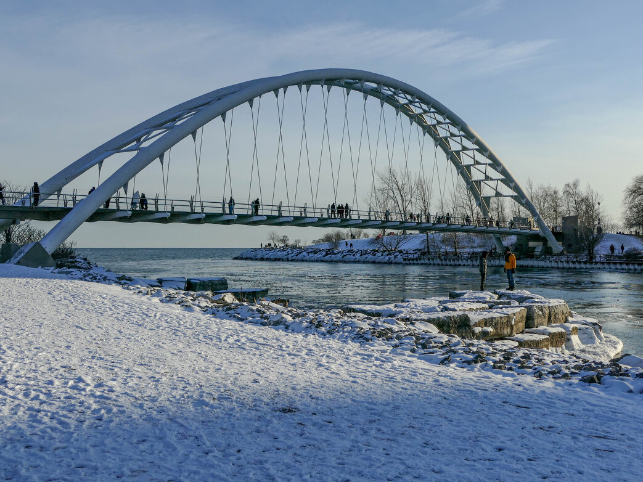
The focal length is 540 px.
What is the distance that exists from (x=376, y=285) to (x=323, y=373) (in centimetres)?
2358

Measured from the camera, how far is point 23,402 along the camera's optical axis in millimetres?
5005

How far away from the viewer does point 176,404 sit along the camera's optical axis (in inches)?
201

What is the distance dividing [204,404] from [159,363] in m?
1.83

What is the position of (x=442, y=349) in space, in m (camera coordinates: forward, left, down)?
(8.56, -1.91, 1.71)

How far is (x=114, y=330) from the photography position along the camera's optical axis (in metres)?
8.71

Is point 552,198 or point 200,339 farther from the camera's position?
point 552,198

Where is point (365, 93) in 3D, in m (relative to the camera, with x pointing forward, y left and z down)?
(38.54, -3.16, -10.47)

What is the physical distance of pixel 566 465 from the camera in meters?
3.90

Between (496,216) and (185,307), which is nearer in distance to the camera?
(185,307)

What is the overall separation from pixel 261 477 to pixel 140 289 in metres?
11.6

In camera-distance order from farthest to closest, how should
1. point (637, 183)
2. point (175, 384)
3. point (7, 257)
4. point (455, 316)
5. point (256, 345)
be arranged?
point (637, 183)
point (7, 257)
point (455, 316)
point (256, 345)
point (175, 384)

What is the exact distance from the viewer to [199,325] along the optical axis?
971 cm

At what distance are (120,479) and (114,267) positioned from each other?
54536 millimetres

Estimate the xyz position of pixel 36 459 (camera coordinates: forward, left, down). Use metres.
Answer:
(3.80, 1.99, 1.53)

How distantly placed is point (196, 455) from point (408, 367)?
3816 millimetres

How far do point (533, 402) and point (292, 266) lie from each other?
57402mm

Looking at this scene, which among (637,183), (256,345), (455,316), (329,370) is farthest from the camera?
(637,183)

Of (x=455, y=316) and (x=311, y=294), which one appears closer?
(x=455, y=316)

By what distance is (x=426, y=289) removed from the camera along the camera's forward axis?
26025mm

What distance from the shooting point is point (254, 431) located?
14.6ft

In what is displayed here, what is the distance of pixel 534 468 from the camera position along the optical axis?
3829 mm

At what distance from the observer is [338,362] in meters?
7.32
